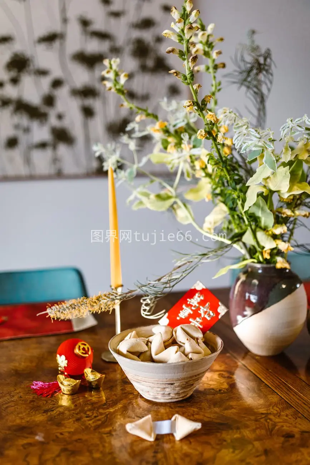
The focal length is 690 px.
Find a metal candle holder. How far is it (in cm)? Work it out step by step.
Pixel: (117, 311)
Endpoints: (108, 361), (122, 285)
Size in pixels = sqrt((122 - 108)**2 + (361 - 285)**2) = 77 px
True size ~ 12.9 cm
Depth = focal length * true size / size in pixels = 690 * 12.9 / 77 = 115.6 cm
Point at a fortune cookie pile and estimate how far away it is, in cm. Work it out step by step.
Pixel: (165, 345)
Endpoints: (117, 348), (204, 344)
Size in pixels = sqrt((204 - 117)**2 + (348 - 344)**2) = 87 px
True size ~ 12.7 cm
Depth = focal length * true size / size in pixels = 690 * 12.7 / 87 = 100.7 cm
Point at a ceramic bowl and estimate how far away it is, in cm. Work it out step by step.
Pixel: (165, 373)
Endpoints: (122, 368), (206, 370)
Size in pixels = sqrt((206 - 122)**2 + (370 - 368)**2) = 84 px
True size ~ 11.9 cm
Depth = focal length * true size / size in pixels = 690 * 11.9 / 84 = 97.8 cm
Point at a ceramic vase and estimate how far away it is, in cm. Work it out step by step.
Pixel: (267, 308)
Endpoints: (266, 265), (267, 354)
Size in pixels = sqrt((267 - 266)**2 + (354 - 265)**2) = 89 px
True size ~ 14.7 cm
Depth = focal length * true size / size in pixels = 690 * 14.7 / 89 = 114.0 cm
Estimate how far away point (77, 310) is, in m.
1.009
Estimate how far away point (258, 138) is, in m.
1.026
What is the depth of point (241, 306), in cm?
114.6
